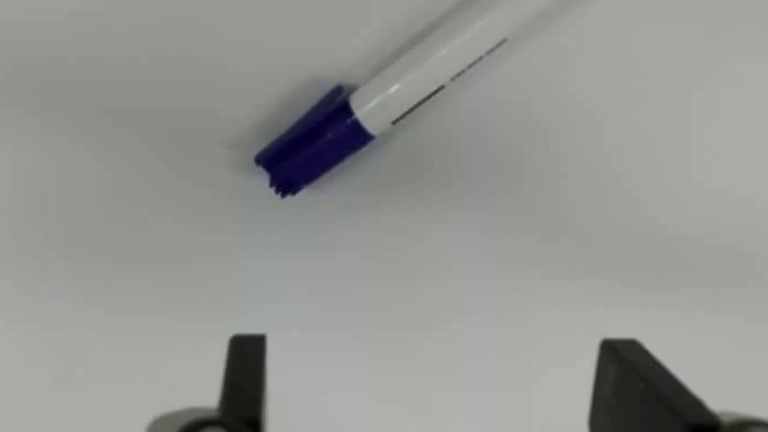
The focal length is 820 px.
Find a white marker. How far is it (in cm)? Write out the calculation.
Position in the image: (353, 114)
Opposite edges: (446, 19), (478, 63)
Apparent size = √((478 − 446)² + (63 − 19)²) = 54 px
Physical size ≈ 1.7 cm
Distance from the camera = focal length × physical size ÷ apparent size = 820 × 1.7 ÷ 54 = 25.8 cm
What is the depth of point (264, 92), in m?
0.261
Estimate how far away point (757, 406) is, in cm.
33.3
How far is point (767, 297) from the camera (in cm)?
29.8
